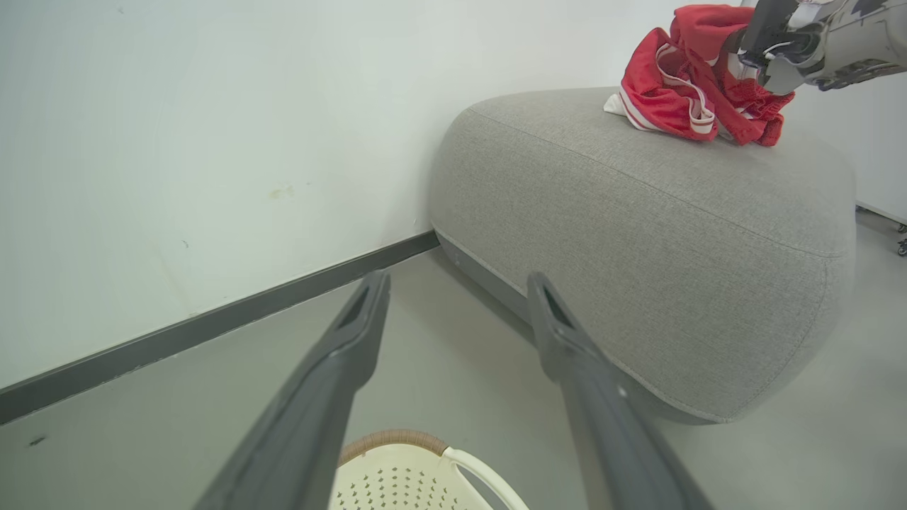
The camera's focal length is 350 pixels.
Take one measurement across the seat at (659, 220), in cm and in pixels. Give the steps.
Physical size ≈ 51.4 cm
Edges: (482, 102), (829, 334)
Size in the image = √((829 - 482)² + (334 - 102)²) = 417 px
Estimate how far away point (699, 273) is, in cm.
35.1
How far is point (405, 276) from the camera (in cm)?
70.8
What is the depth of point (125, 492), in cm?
35.9
